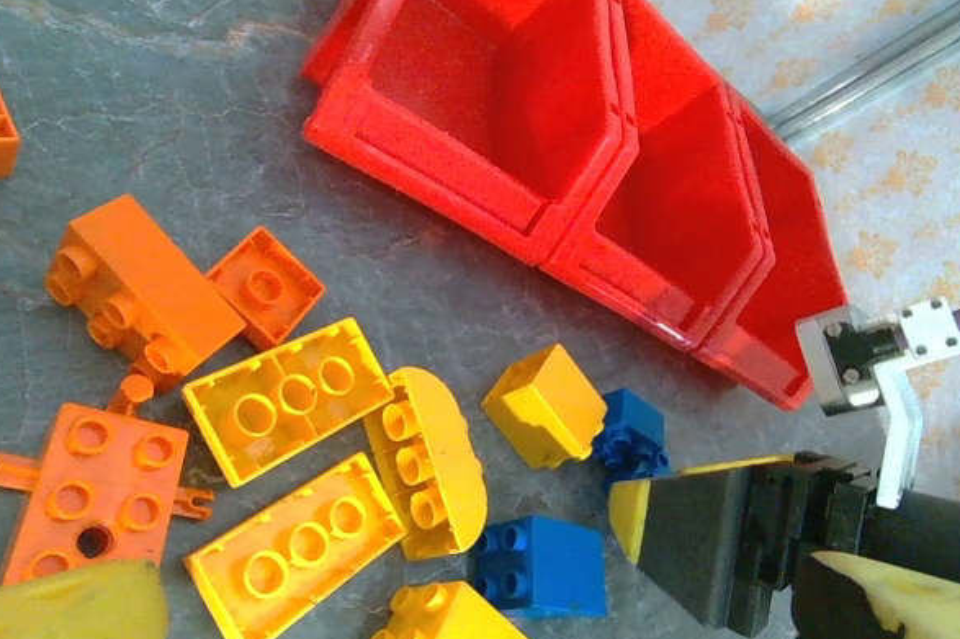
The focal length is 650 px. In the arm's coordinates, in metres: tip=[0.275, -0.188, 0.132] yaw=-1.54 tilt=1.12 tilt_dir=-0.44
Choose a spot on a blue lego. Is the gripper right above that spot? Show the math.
Blue lego: at (537, 563)
Going straight down, the gripper lands at: (177, 634)
Gap right in the image ≈ 0.108 m
Gap up in the image ≈ 0.026 m
Image right, in the arm's axes = (cos(yaw), sin(yaw)) = (cos(-1.54), sin(-1.54)) = (0.031, -1.000)
Image up, in the arm's axes = (-sin(yaw), cos(yaw)) = (1.000, 0.031)
Move = gap right × image right + gap up × image up = 0.108 × (0.031, -1.000) + 0.026 × (1.000, 0.031) = (0.029, -0.107) m
New position = tip + move = (0.275, -0.188) + (0.029, -0.107) = (0.304, -0.295) m
Length of the move = √(0.029² + (-0.107)²) = 0.111 m
Lined up (within 0.02 m)? 0.111 ≥ 0.02, so no
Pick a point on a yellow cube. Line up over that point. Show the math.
Yellow cube: at (545, 406)
Going straight down, the gripper lands at: (177, 634)
Gap right in the image ≈ 0.118 m
Gap up in the image ≈ 0.088 m
Image right, in the arm's axes = (cos(yaw), sin(yaw)) = (cos(-1.54), sin(-1.54)) = (0.031, -1.000)
Image up, in the arm's axes = (-sin(yaw), cos(yaw)) = (1.000, 0.031)
Move = gap right × image right + gap up × image up = 0.118 × (0.031, -1.000) + 0.088 × (1.000, 0.031) = (0.092, -0.115) m
New position = tip + move = (0.275, -0.188) + (0.092, -0.115) = (0.367, -0.303) m
Length of the move = √(0.092² + (-0.115)²) = 0.147 m
Lined up before the move (within 0.02 m)? 0.147 ≥ 0.02, so no
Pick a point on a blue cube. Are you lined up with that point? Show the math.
Blue cube: at (628, 446)
Going straight down, the gripper lands at: (177, 634)
Gap right in the image ≈ 0.182 m
Gap up in the image ≈ 0.086 m
Image right, in the arm's axes = (cos(yaw), sin(yaw)) = (cos(-1.54), sin(-1.54)) = (0.031, -1.000)
Image up, in the arm's axes = (-sin(yaw), cos(yaw)) = (1.000, 0.031)
Move = gap right × image right + gap up × image up = 0.182 × (0.031, -1.000) + 0.086 × (1.000, 0.031) = (0.092, -0.179) m
New position = tip + move = (0.275, -0.188) + (0.092, -0.179) = (0.367, -0.367) m
Length of the move = √(0.092² + (-0.179)²) = 0.201 m
Lined up (within 0.02 m)? 0.201 ≥ 0.02, so no
